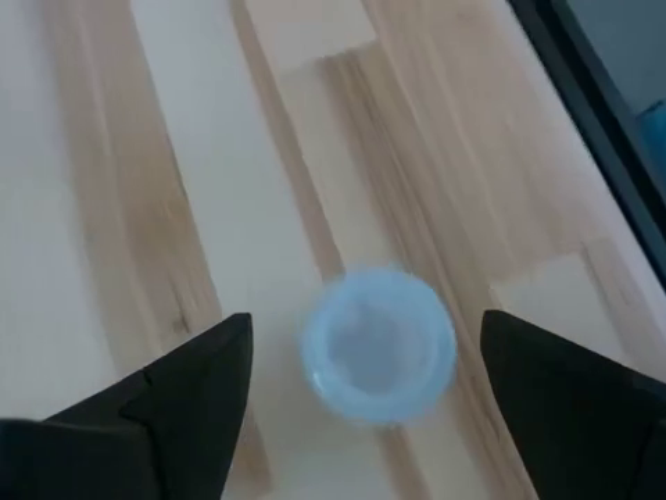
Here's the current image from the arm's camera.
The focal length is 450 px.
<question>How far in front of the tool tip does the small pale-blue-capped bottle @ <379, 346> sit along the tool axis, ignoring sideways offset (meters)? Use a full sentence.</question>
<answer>Ignoring sideways offset, the small pale-blue-capped bottle @ <379, 346> is ahead of the fingertips along the tool axis by 0.029 m.</answer>
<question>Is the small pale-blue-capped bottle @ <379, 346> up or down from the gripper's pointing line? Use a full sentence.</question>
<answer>In the tool frame, pointing straight at the small pale-blue-capped bottle @ <379, 346> requires the gripper to move down.</answer>
